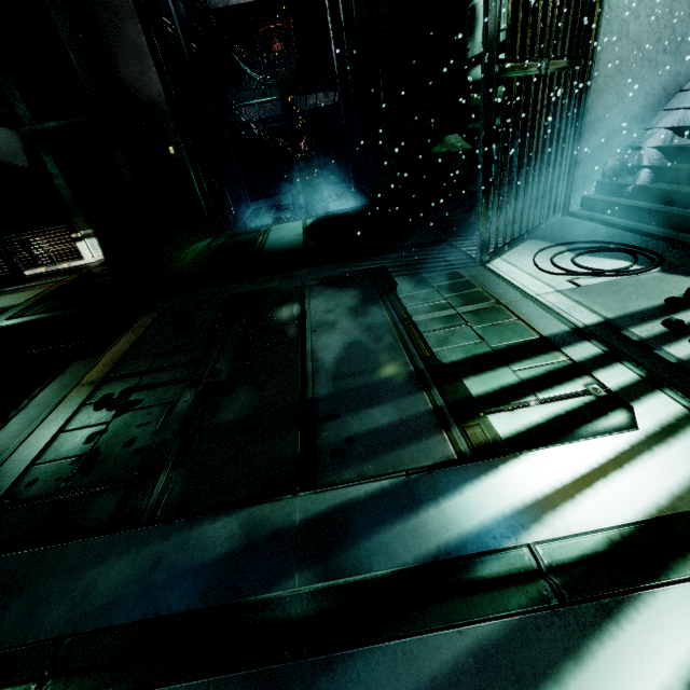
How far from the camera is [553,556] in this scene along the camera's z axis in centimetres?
112

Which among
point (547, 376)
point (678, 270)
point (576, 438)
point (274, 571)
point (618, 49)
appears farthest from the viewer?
point (618, 49)

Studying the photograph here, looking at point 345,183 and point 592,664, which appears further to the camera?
point 345,183

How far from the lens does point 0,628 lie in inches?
47.8

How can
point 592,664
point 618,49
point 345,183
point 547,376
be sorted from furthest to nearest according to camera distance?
point 345,183
point 618,49
point 547,376
point 592,664

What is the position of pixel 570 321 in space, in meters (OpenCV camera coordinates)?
(1.48, -0.15, 2.27)

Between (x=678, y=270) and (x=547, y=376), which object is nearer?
(x=547, y=376)

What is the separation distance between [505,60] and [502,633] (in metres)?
3.46

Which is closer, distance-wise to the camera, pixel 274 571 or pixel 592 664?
pixel 592 664

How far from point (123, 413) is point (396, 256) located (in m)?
3.07

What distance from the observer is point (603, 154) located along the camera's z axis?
3.94 metres

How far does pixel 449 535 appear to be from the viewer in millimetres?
1229

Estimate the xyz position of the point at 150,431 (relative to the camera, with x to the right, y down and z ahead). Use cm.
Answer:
(-113, 50, 200)

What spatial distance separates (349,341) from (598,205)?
11.6 ft

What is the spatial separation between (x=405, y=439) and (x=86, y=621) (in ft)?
4.43

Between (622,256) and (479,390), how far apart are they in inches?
89.4

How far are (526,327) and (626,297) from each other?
796 mm

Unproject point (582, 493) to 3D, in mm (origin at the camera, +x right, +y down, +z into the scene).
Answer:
(881, 549, 1278)

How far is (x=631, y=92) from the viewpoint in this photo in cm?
365

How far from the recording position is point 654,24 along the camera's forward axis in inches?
133

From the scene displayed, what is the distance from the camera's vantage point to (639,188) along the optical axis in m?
3.54

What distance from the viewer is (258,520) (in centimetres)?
140

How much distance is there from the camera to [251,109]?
363 inches
